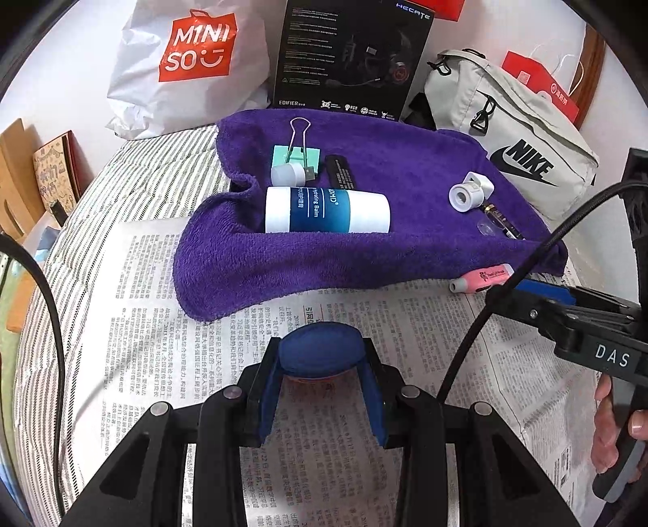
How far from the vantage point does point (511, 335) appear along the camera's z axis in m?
0.153

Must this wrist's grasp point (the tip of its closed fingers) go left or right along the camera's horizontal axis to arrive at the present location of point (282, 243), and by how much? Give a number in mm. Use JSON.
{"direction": "left", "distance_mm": 18}

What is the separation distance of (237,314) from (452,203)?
22.6 centimetres

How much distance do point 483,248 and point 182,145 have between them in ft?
1.065

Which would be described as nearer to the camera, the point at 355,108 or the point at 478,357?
the point at 478,357

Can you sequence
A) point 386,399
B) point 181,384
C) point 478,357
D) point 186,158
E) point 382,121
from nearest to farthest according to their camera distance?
point 386,399 → point 181,384 → point 478,357 → point 186,158 → point 382,121

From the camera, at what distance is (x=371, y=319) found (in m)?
0.145

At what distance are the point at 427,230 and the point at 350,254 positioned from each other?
0.324 ft

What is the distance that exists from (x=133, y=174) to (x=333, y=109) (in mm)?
300

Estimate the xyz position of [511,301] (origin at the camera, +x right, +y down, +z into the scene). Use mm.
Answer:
(114, 12, 116)

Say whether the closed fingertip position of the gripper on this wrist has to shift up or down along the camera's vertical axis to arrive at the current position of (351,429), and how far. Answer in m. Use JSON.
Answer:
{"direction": "down", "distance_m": 0.038}

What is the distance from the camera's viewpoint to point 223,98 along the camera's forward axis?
0.234 m

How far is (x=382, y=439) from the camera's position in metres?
0.065

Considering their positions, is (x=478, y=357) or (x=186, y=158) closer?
(x=478, y=357)

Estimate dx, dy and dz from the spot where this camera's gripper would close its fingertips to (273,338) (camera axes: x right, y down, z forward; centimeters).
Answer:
(-2.1, -0.8, -1.8)

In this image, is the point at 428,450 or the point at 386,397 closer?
the point at 428,450

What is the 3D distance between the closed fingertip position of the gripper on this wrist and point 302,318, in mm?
19

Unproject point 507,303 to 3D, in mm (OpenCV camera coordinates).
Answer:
(112, 13, 119)

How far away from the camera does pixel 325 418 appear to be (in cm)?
10.8

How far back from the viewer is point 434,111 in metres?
0.333

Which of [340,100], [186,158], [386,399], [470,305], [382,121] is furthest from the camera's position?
[340,100]

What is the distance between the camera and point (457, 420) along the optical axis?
0.064 m

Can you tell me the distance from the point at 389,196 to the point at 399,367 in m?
0.149

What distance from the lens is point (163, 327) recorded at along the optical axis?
119 mm

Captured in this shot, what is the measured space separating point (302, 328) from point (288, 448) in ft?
0.195

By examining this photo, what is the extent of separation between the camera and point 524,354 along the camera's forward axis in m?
0.144

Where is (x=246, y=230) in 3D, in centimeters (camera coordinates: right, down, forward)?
(-3.8, -2.7, 12.4)
